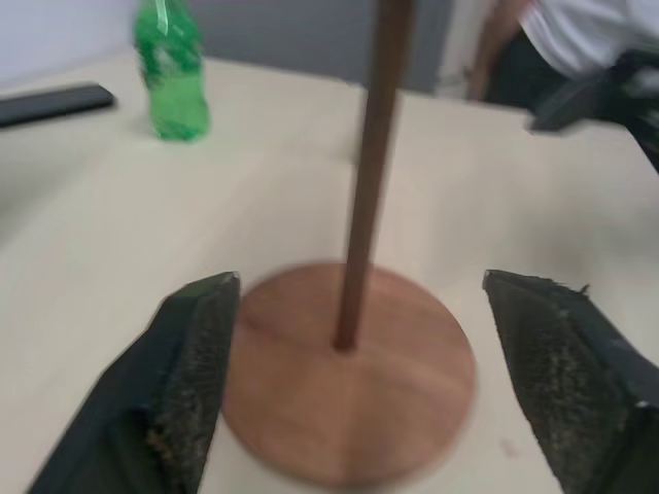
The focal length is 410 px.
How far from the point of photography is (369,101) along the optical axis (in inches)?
5.40

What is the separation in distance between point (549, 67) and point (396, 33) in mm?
961

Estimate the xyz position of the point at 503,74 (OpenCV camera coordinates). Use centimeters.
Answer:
(40.0, -40.3, 92.9)

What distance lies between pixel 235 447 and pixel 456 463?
113 mm

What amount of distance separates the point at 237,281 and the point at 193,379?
36 millimetres

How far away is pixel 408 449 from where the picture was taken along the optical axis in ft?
0.657

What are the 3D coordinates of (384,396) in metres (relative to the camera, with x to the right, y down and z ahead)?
(0.030, 0.080, 0.219)

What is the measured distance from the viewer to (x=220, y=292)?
87 mm

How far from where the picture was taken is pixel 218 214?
34.5cm

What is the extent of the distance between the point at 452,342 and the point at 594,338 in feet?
0.633

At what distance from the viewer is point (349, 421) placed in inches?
8.17

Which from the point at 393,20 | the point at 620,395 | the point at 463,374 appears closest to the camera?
the point at 620,395

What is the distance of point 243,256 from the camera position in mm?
306

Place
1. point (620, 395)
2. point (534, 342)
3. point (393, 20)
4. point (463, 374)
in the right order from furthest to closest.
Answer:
1. point (463, 374)
2. point (393, 20)
3. point (534, 342)
4. point (620, 395)

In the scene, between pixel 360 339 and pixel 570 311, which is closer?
pixel 570 311

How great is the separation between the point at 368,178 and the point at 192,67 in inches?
13.54

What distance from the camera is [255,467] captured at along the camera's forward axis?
198 millimetres

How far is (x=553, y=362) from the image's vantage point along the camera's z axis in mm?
73

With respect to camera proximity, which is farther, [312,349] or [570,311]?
[312,349]

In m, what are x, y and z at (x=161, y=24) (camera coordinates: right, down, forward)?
(-0.163, -0.218, 0.388)

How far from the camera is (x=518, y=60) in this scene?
0.906 meters

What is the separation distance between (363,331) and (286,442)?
0.079m

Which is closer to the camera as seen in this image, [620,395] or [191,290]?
[620,395]
